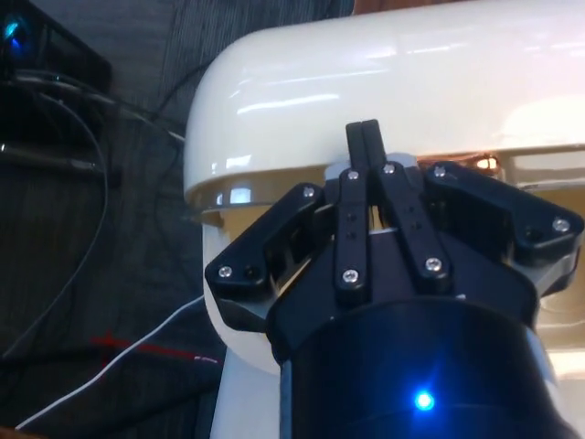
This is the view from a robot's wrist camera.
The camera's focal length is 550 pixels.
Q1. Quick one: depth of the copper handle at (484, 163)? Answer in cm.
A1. about 25.7 cm

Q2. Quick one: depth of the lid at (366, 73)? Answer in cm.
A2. about 27.9 cm

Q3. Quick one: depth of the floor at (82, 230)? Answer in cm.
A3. about 147.6 cm

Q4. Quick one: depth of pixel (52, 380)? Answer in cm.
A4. about 143.2 cm

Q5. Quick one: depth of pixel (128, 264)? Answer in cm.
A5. about 143.1 cm

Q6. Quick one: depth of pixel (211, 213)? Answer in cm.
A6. about 36.3 cm

